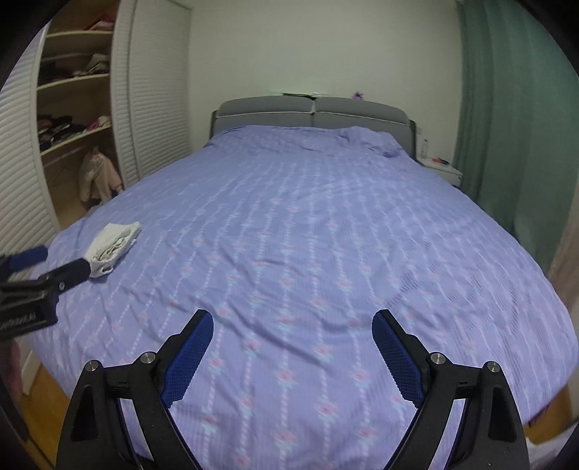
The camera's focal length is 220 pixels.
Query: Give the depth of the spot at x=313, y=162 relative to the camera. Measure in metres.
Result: 1.000 meters
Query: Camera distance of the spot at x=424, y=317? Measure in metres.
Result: 0.320 meters
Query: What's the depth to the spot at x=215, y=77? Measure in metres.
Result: 1.749 meters
